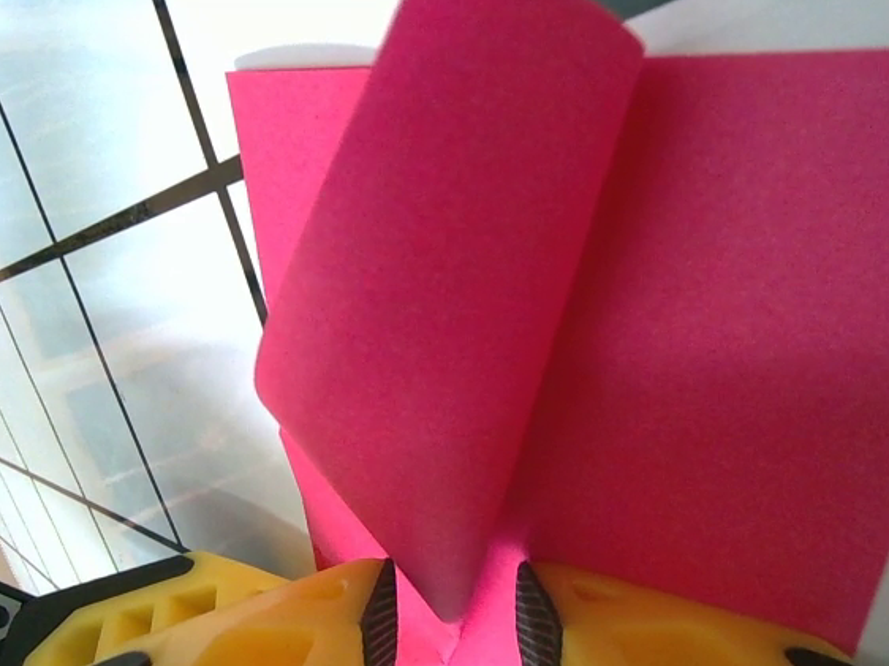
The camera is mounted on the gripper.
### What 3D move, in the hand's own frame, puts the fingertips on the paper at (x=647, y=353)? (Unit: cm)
right by 1.9 centimeters, up by 4.3 centimeters and back by 0.9 centimeters

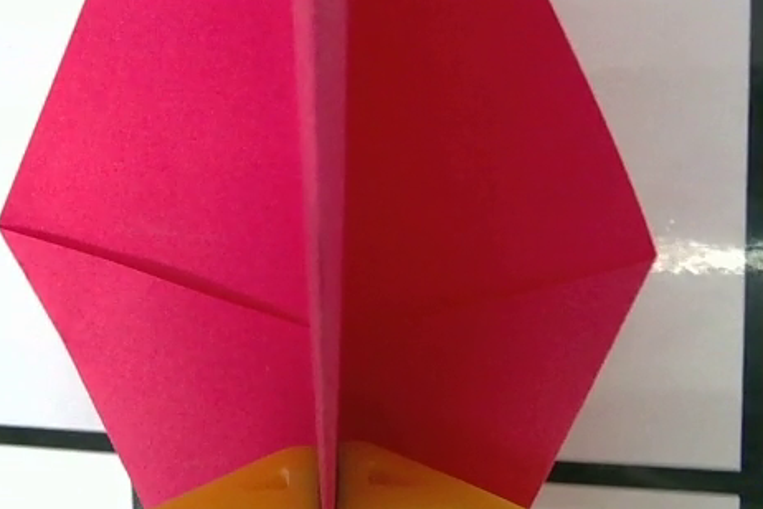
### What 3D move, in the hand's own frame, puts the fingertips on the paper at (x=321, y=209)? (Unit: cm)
left by 0.1 centimeters, up by 3.5 centimeters and forward by 1.6 centimeters

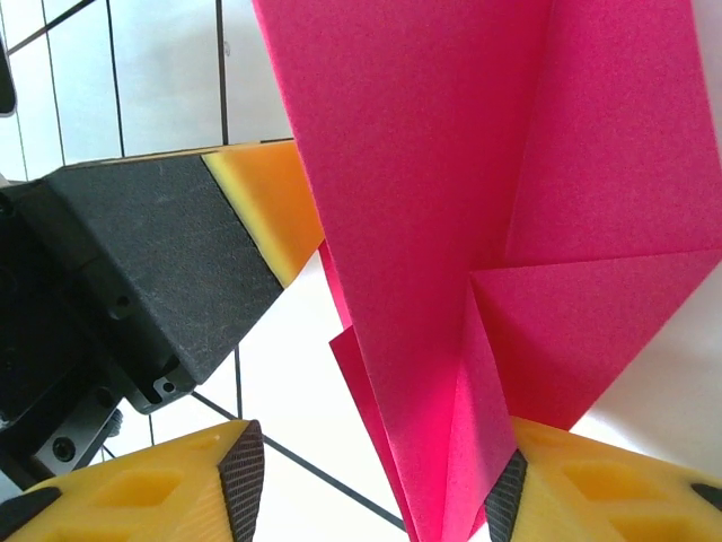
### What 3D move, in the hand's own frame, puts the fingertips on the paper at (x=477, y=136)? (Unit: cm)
right by 2.0 centimeters, up by 5.8 centimeters and forward by 1.9 centimeters

